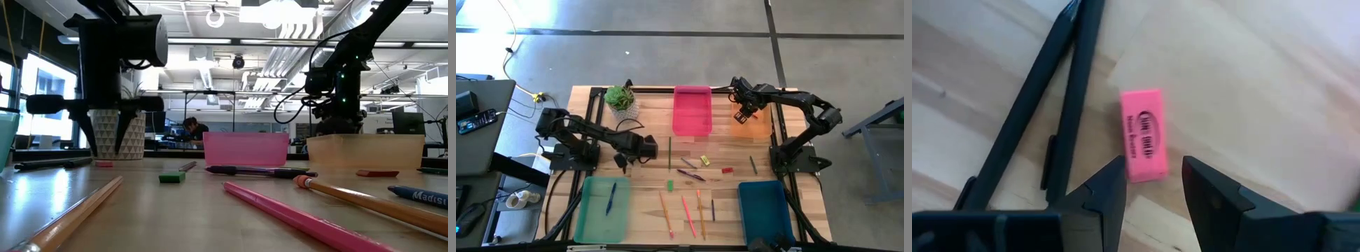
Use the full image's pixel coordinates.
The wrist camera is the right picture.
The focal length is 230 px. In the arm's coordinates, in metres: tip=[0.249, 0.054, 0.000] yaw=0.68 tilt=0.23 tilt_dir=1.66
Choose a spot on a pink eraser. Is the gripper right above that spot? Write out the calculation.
Pink eraser: pixel (1143, 134)
Where the gripper would land: (1153, 159)
Error right in the picture ≈ -0.006 m
Error up in the picture ≈ 0.014 m
Picture right, in the arm's axes = (cos(yaw), sin(yaw)) = (cos(0.68), sin(0.68)) = (0.778, 0.629)
Picture up, in the arm's axes = (-sin(yaw), cos(yaw)) = (-0.629, 0.778)
Move = error right × picture right + error up × picture up = -0.006 × (0.778, 0.629) + 0.014 × (-0.629, 0.778) = (-0.013, 0.007) m
Goal = tip + move = (0.249, 0.054) + (-0.013, 0.007) = (0.236, 0.061) m
Length of the move = √((-0.013)² + 0.007²) = 0.015 m
Lined up (within 0.02 m)? 0.015 < 0.02, so yes
